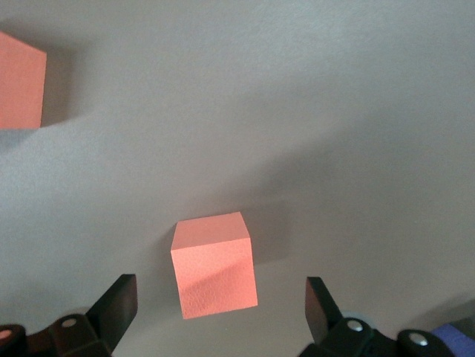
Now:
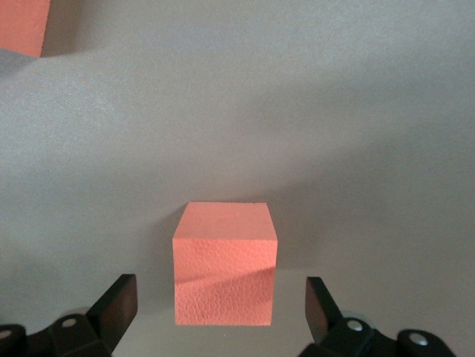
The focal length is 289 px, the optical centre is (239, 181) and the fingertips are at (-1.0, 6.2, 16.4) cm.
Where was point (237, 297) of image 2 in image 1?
[228, 287]
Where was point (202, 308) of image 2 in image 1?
[202, 301]
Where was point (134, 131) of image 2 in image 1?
[124, 172]
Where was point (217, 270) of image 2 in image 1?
[208, 269]
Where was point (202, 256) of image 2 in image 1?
[195, 260]
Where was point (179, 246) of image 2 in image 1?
[177, 256]
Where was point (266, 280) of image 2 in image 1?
[247, 270]
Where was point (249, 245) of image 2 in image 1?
[229, 245]
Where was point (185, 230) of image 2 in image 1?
[179, 243]
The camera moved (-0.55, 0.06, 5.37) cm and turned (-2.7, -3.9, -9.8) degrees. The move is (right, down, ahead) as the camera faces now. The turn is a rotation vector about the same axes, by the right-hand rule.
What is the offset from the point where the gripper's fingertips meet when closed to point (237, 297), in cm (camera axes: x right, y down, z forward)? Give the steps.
Same point in image 1: (228, 287)
Lens distortion: small
Without the rotation = (228, 287) rotated by (2.7, 3.9, 9.8) degrees = (231, 270)
Shift in y = 270 - 297 = -27 px
Pixels from centre = 270 - 181 = 89 px
Depth = (focal length * move down - pixels from centre * move ahead) / shift = (289 * 0.06 - 89 * 5.37) / (-27) = (17.34 - 477.93) / (-27) = -460.59 / (-27) = 17.1 cm
Right of the camera = (x - centre x) * depth / focal length = (237 - 239) * 17.1 / 289 = -0.1 cm
Down from the camera = (y - centre y) * depth / focal length = (297 - 181) * 17.1 / 289 = 6.9 cm
From the fingertips = (right, down, depth) - fingertips = (-0.1, 6.9, 17.1) - (-1.0, 6.2, 16.4) = (0.9, 0.7, 0.7) cm
Would closing now pinch that exact spot? maybe
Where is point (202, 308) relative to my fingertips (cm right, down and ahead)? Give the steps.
Same point in image 1: (202, 301)
Lens distortion: small
Without the rotation = (202, 301) rotated by (2.7, 3.9, 9.8) degrees = (204, 278)
Shift in y = 278 - 308 = -30 px
Pixels from centre = 278 - 181 = 97 px
Depth = (focal length * move down - pixels from centre * move ahead) / shift = (289 * 0.06 - 97 * 5.37) / (-30) = (17.34 - 520.89) / (-30) = -503.55 / (-30) = 16.8 cm
Right of the camera = (x - centre x) * depth / focal length = (202 - 239) * 16.8 / 289 = -2.2 cm
Down from the camera = (y - centre y) * depth / focal length = (308 - 181) * 16.8 / 289 = 7.4 cm
From the fingertips = (right, down, depth) - fingertips = (-2.2, 7.4, 16.8) - (-1.0, 6.2, 16.4) = (-1.2, 1.2, 0.4) cm
Would closing now pinch that exact spot? maybe
